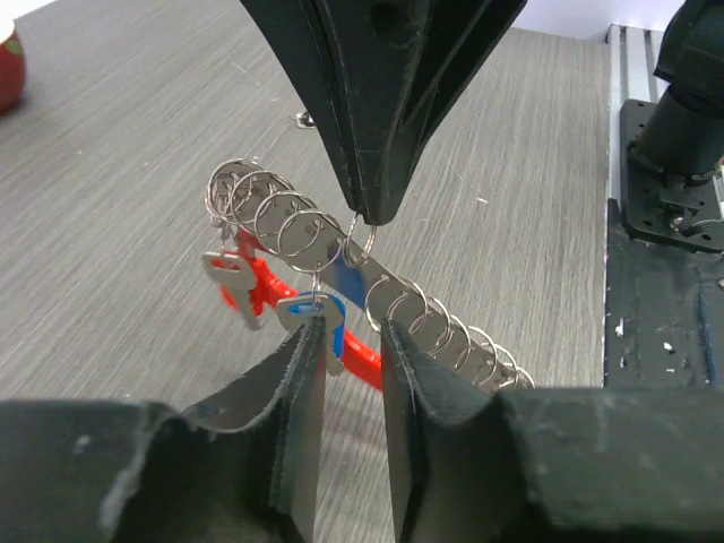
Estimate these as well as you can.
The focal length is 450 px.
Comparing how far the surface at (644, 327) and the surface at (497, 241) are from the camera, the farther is the surface at (497, 241).
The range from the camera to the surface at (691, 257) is 13 in.
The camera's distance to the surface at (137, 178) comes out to 14 in.
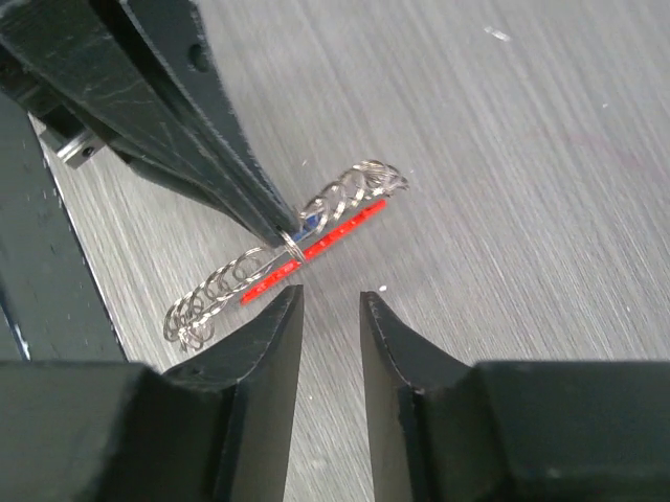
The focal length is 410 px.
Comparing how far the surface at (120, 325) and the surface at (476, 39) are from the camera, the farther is the surface at (476, 39).
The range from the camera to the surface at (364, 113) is 13 in.
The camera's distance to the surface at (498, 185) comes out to 13 in.
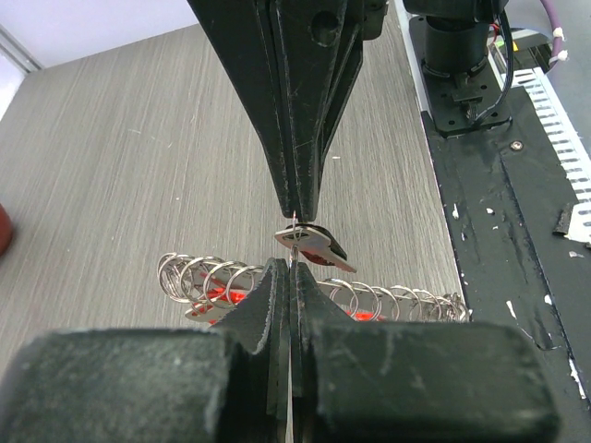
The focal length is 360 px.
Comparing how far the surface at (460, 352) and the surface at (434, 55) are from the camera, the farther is the surface at (434, 55).
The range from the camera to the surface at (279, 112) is 5 in.
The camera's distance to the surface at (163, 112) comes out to 21 in.
